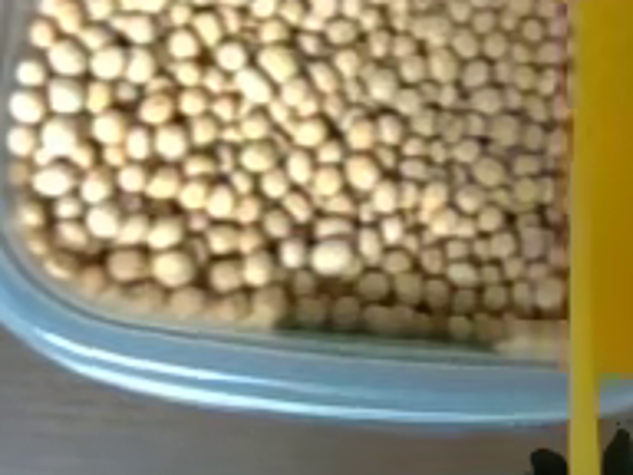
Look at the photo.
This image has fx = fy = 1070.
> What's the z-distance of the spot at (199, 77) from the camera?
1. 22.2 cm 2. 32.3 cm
1.
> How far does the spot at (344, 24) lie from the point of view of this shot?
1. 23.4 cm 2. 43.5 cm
1.
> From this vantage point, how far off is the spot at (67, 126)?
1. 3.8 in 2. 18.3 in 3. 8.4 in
3.
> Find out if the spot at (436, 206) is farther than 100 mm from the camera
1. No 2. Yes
2.
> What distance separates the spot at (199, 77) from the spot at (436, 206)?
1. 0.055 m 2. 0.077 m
1.
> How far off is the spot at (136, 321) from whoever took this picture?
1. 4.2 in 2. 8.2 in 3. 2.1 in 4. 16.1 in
2.
